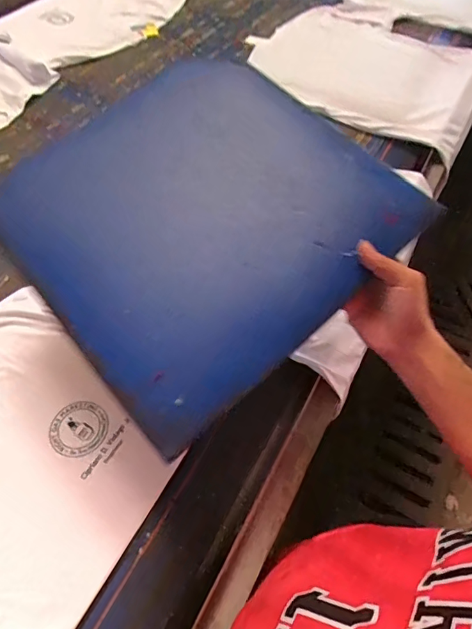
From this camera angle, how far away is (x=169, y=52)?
108.3 centimetres

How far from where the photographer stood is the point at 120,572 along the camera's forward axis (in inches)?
20.41

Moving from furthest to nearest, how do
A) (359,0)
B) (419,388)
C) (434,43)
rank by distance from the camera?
(359,0) > (434,43) > (419,388)

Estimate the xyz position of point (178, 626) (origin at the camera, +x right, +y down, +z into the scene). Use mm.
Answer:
(-63, 343, 512)

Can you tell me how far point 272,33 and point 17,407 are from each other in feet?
3.634

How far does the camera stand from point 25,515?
54.4 centimetres

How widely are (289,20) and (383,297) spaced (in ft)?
3.667

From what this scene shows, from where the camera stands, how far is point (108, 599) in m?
0.503

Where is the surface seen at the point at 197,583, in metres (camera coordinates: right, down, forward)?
(-0.044, 0.313, 0.541)

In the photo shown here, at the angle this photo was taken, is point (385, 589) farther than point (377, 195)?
No

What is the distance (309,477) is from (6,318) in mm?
504

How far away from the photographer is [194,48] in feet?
3.697

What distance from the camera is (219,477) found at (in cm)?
59.6

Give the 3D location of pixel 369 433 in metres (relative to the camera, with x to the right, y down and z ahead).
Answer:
(0.201, 0.178, 0.689)

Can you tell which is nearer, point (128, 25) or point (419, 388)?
point (419, 388)

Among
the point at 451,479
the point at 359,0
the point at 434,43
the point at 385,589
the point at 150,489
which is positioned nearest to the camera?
the point at 385,589

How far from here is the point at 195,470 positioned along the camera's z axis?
587 millimetres

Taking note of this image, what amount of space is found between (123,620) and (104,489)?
0.137 meters

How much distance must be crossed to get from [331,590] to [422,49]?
118.8cm

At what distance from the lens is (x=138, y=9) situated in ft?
3.898

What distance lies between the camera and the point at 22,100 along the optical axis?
0.955m

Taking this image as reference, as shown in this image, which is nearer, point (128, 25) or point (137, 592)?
point (137, 592)

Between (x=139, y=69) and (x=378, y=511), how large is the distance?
1034mm
